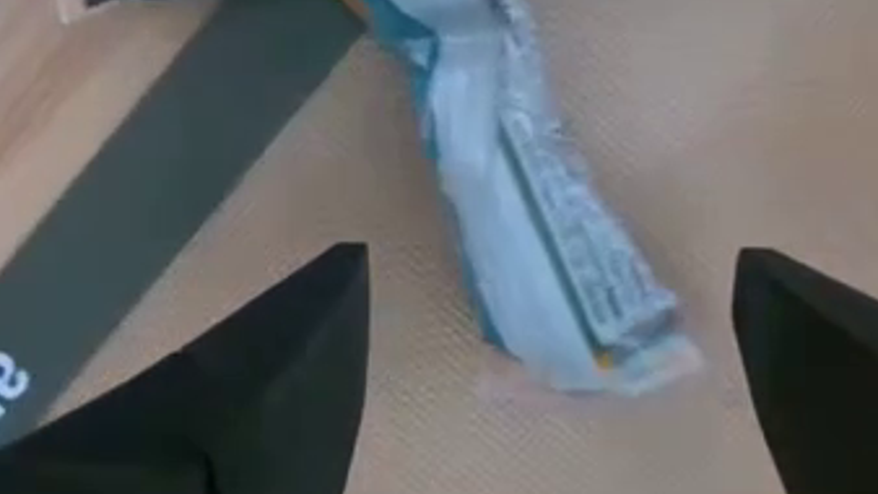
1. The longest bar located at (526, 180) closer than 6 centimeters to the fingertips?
Yes
